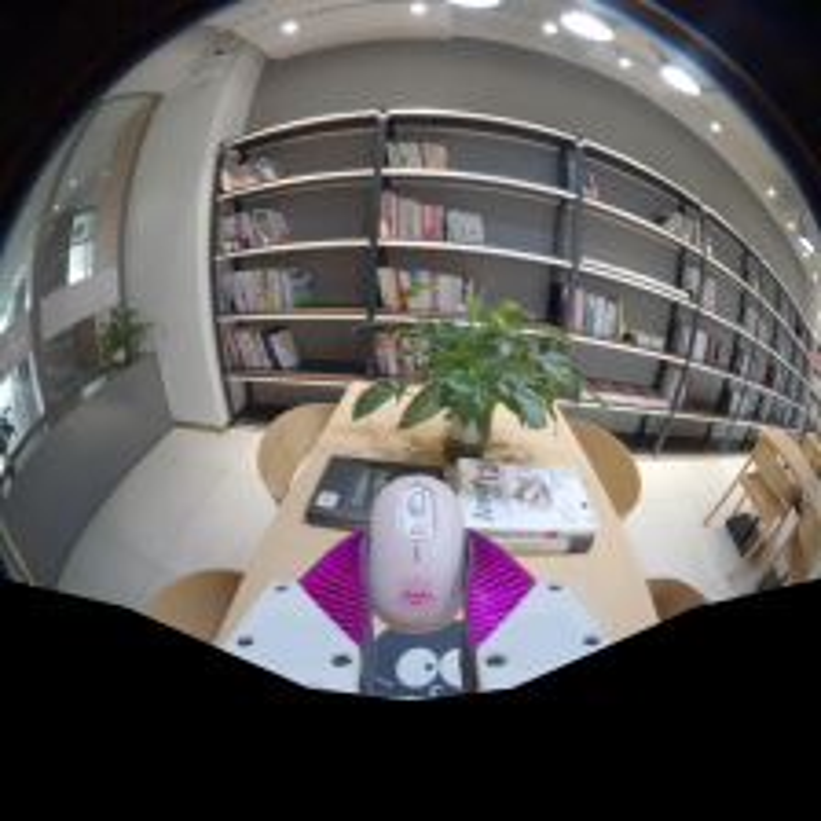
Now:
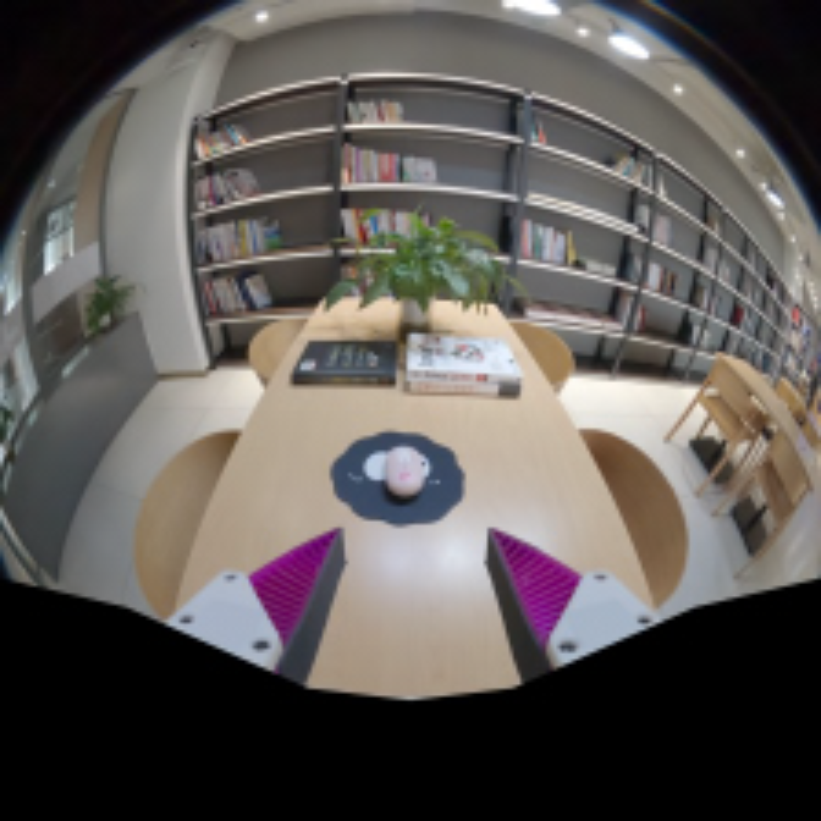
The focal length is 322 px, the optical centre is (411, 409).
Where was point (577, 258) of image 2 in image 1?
[627, 331]
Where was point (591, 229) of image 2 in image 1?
[641, 296]
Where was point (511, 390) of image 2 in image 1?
[582, 545]
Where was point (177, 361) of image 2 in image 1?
[195, 411]
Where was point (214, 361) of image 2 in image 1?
[234, 417]
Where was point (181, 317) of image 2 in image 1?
[200, 367]
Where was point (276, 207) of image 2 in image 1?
[307, 257]
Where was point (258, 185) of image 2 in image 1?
[288, 230]
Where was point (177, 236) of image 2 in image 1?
[199, 278]
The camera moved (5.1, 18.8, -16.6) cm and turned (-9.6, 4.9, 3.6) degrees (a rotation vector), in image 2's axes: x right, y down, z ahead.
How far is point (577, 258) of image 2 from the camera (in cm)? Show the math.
In image 1: (627, 331)
Lens distortion: too large to triangulate
Depth ≈ 195.3 cm
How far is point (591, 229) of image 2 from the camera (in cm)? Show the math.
In image 1: (641, 296)
Lens distortion: too large to triangulate
Depth ≈ 186.3 cm
